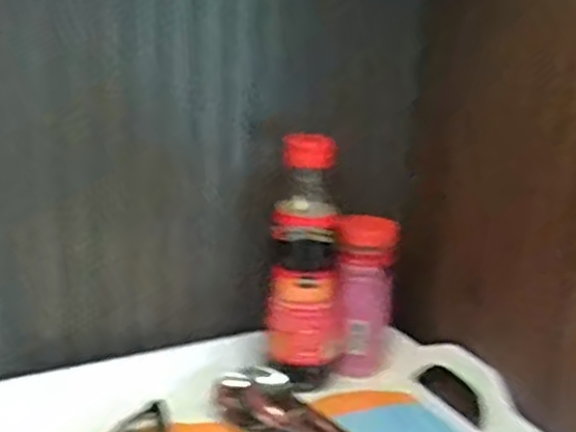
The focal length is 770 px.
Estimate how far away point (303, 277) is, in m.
0.582
